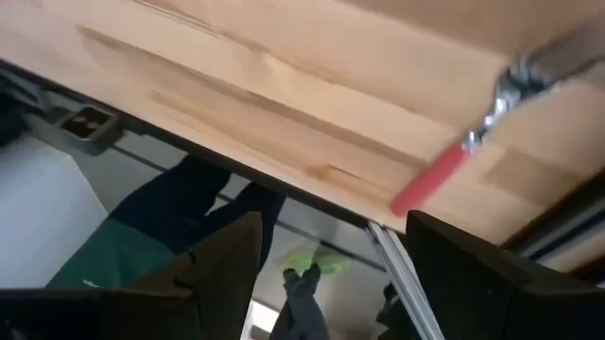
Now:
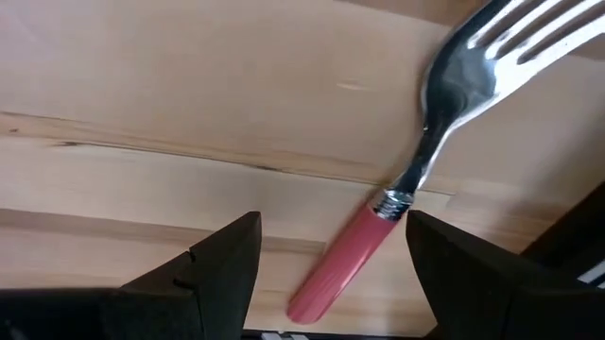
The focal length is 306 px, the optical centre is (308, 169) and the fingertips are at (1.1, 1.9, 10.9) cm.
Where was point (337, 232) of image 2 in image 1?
[436, 156]
